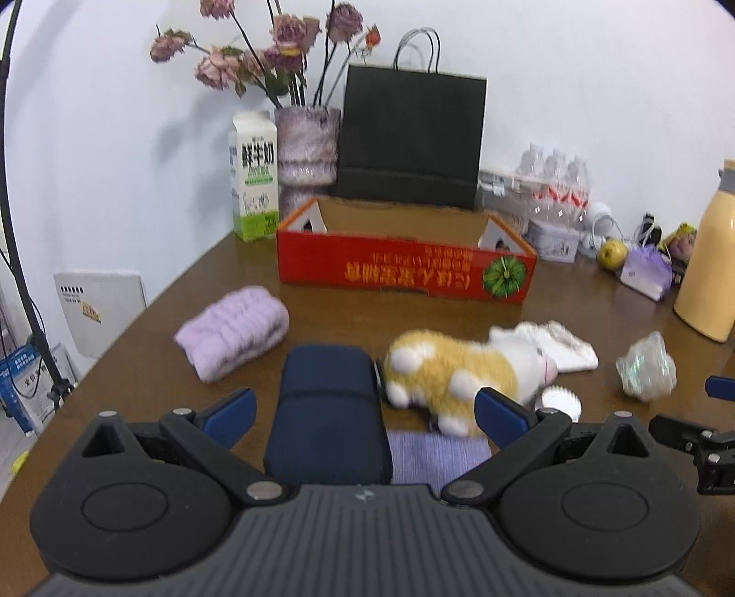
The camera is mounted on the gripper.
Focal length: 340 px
- distant one of pixel (543, 315), pixel (336, 419): pixel (543, 315)
- viewer distance to pixel (273, 284): 43 cm
- pixel (435, 503) range from camera: 6 cm
